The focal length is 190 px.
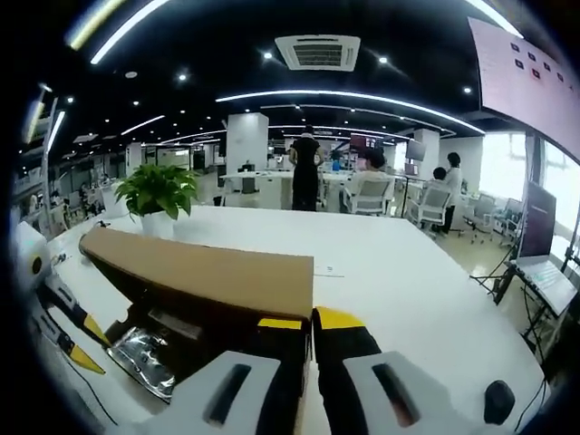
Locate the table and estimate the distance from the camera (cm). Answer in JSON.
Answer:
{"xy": [409, 290], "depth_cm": 41.7}

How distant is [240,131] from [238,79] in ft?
7.391

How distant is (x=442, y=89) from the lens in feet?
7.396

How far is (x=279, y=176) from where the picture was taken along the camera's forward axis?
3.060 meters

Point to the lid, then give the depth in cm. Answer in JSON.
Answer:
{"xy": [209, 267], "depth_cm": 10.9}

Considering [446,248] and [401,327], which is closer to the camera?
[401,327]

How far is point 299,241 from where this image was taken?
68.7cm

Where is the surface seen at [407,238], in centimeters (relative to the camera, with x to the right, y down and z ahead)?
(44.2, 7.3, 74.1)

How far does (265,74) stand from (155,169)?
3.284 meters

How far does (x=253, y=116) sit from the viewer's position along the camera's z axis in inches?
187.42

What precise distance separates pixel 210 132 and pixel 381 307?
638.6cm

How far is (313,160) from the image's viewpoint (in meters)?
2.645

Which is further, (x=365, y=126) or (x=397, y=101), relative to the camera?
(x=365, y=126)

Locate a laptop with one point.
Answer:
(544,262)

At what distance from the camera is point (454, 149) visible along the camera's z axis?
14.218 feet

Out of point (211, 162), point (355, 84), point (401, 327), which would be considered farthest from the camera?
point (211, 162)

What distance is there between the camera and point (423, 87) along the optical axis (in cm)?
245.5

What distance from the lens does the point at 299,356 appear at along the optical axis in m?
0.060

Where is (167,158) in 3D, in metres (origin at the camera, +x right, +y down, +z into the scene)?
(-4.630, -2.147, 4.932)

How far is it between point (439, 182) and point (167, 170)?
3044 mm
